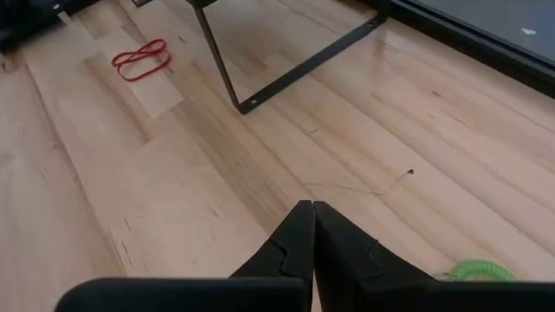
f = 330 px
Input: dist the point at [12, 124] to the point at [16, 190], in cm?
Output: roughly 11 cm
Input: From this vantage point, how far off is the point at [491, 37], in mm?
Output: It's roughly 315 mm from the lens.
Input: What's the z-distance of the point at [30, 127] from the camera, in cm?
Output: The depth is 39 cm.
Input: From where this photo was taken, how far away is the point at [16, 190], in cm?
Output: It's roughly 34 cm from the lens.
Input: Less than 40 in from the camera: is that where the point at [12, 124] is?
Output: Yes.
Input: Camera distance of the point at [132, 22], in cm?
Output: Roughly 48 cm from the viewpoint.
